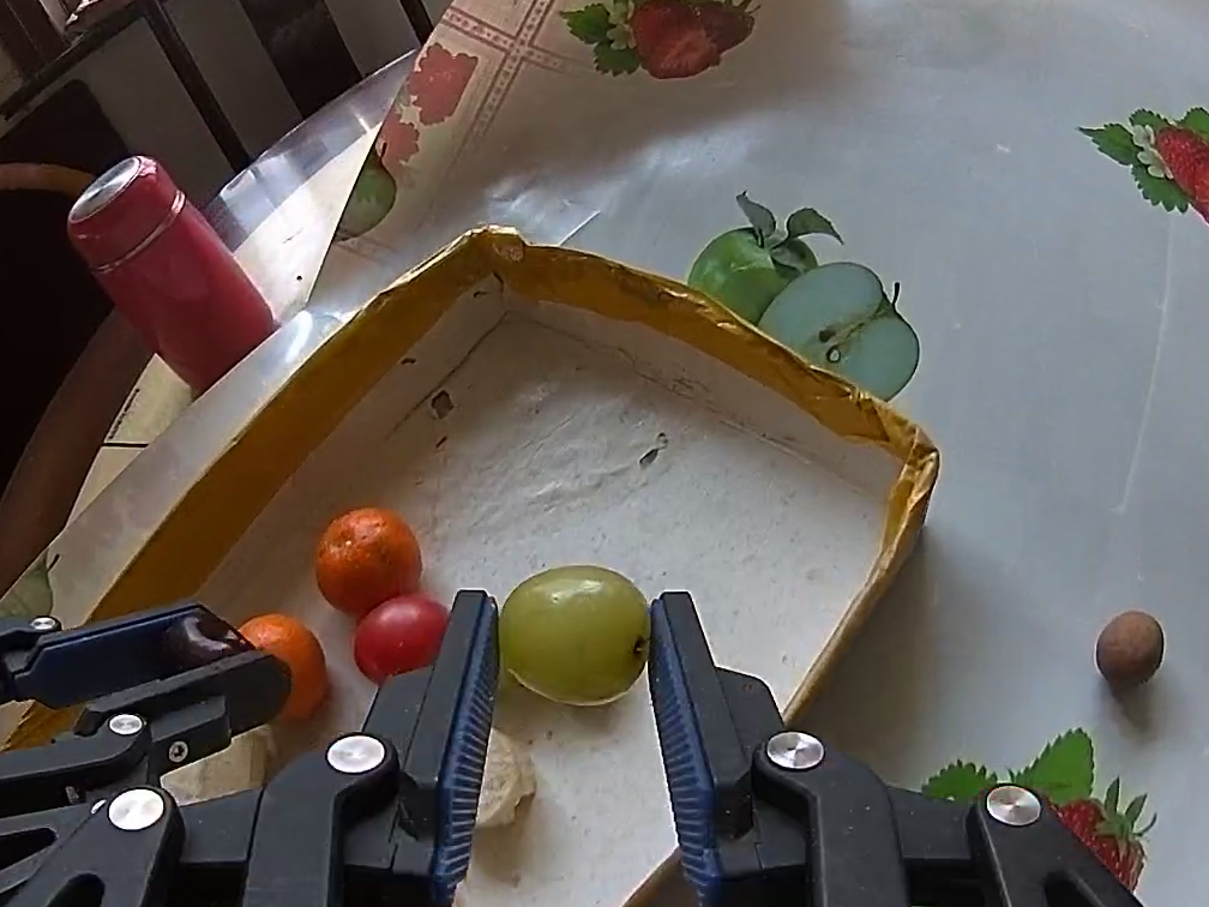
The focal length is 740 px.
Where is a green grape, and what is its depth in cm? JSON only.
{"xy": [576, 634], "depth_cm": 11.6}
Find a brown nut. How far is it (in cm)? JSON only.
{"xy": [1128, 646], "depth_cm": 14.9}
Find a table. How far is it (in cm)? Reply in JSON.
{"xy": [1089, 343], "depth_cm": 20.0}
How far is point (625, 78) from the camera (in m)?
0.330
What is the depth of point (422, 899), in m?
0.066
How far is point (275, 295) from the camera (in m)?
0.441
